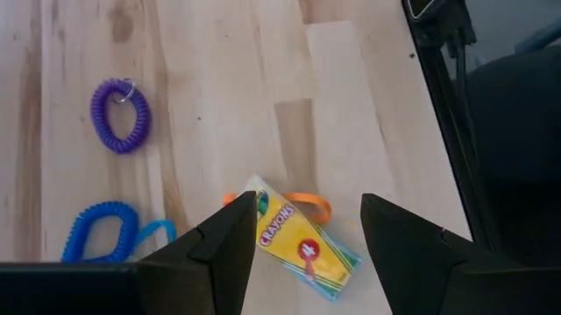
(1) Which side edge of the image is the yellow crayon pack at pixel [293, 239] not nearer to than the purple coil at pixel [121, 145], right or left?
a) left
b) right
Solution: a) left
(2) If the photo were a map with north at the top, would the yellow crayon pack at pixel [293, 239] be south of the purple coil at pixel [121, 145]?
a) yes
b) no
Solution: a) yes
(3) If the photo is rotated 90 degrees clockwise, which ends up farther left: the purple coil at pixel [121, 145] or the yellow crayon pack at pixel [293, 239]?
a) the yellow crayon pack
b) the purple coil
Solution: a) the yellow crayon pack
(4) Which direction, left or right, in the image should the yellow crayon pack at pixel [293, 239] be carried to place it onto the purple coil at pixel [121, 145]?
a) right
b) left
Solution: b) left
